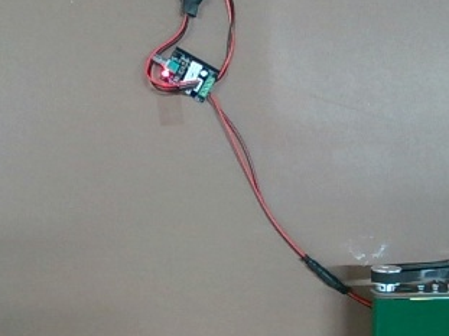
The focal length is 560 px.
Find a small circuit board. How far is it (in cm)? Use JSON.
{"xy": [186, 69], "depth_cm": 54.2}
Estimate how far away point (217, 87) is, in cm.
55.5
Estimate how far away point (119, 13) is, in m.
0.543
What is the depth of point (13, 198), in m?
0.564
